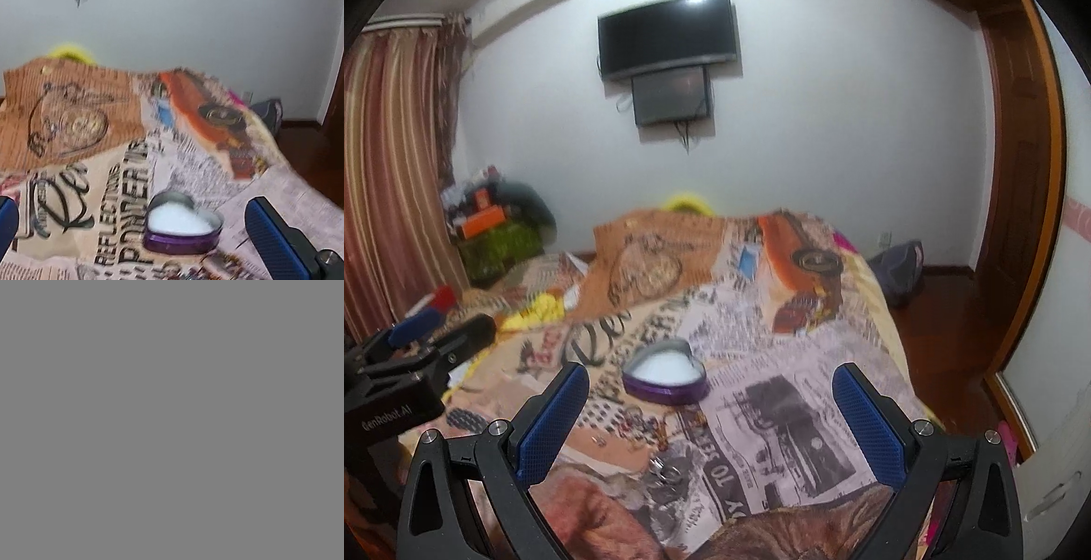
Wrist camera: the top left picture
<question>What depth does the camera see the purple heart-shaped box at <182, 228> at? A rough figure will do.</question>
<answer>The depth is 32 centimeters.</answer>
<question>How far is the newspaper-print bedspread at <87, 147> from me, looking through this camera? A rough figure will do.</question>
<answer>63 centimeters.</answer>
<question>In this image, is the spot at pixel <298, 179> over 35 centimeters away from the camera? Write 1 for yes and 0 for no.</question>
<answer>1</answer>
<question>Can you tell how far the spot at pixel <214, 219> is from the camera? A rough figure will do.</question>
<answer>Maybe 34 centimeters.</answer>
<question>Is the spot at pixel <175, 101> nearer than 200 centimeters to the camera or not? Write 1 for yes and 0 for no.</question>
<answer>1</answer>
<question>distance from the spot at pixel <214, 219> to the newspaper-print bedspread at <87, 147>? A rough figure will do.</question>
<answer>That's roughly 40 centimeters.</answer>
